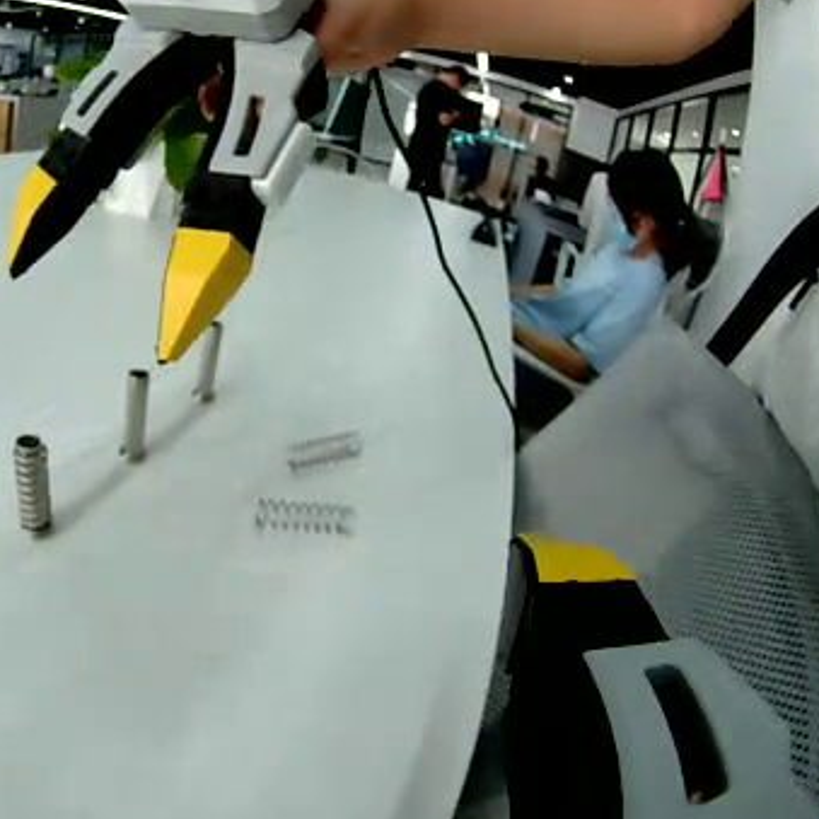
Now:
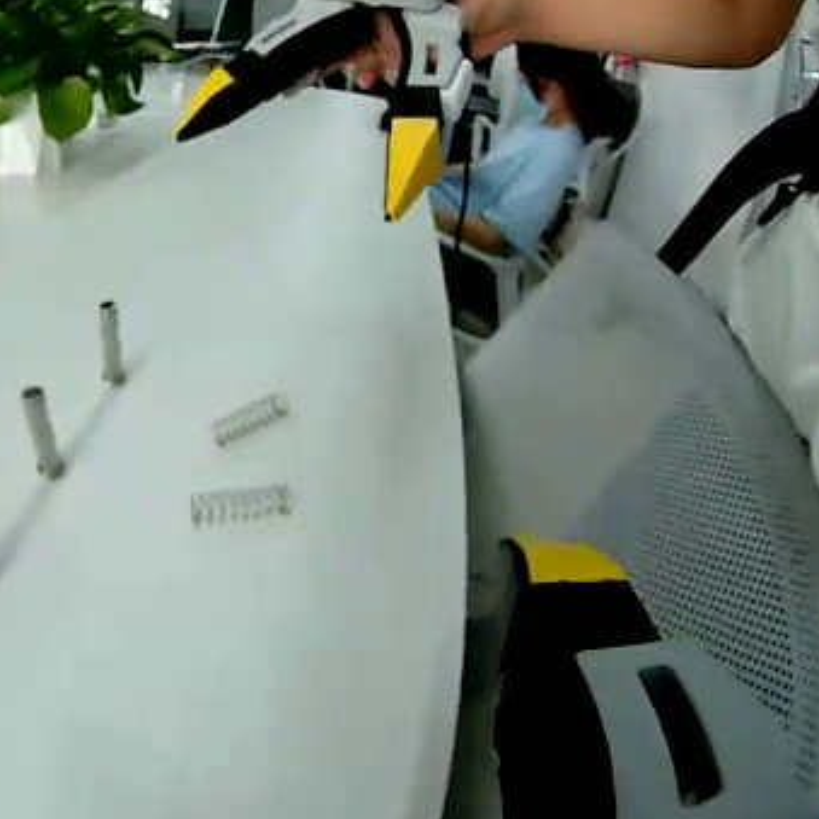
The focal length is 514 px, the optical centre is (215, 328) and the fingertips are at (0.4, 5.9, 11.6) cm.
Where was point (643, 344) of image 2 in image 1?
[688, 425]
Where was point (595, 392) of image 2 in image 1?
[641, 467]
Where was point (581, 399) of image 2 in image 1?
[628, 473]
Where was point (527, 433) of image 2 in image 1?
[580, 509]
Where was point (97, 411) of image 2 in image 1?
[182, 420]
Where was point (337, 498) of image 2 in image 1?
[392, 531]
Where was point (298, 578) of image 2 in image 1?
[347, 592]
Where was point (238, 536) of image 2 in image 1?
[297, 546]
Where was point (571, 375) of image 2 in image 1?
[621, 452]
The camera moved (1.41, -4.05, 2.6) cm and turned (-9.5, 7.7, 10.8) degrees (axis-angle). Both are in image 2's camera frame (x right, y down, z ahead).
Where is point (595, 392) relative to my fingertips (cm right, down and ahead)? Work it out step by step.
In image 1: (641, 467)
Lens distortion: large, but it has little effect on this depth
With the camera's turn undone = (641, 467) rotated by (9.5, -7.7, -10.8) degrees = (538, 304)
Shift in y = 304 - 392 = -88 px
Pixels from centre = 304 - 328 = -24 px
Depth = (focal length * move down - pixels from centre * move ahead) / shift = (514 * (-4.05) - (-24) * 2.6) / (-88) = (-2081.7 - (-62.4)) / (-88) = -2019.3 / (-88) = 22.9 cm
Right of the camera: about 21.4 cm
Down from the camera: about 3.6 cm
Offset = (right, down, depth) - fingertips = (21.4, 3.6, 22.9) - (0.4, 5.9, 11.6) = (21.0, -2.3, 11.3) cm
Would closing now pinch that exact spot? no
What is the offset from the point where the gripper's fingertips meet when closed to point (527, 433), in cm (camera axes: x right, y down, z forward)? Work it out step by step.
In image 1: (580, 509)
Lens distortion: too large to triangulate
Depth by eye: about 27.6 cm
Right of the camera: about 19.7 cm
Down from the camera: about 6.6 cm
Offset = (right, down, depth) - fingertips = (19.7, 6.6, 27.6) - (0.4, 5.9, 11.6) = (19.3, 0.7, 16.0) cm
Would closing now pinch that exact spot? no
